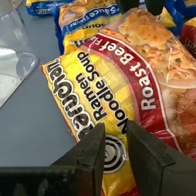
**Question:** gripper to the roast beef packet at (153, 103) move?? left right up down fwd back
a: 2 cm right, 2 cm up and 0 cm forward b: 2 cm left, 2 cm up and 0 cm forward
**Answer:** a: 2 cm right, 2 cm up and 0 cm forward

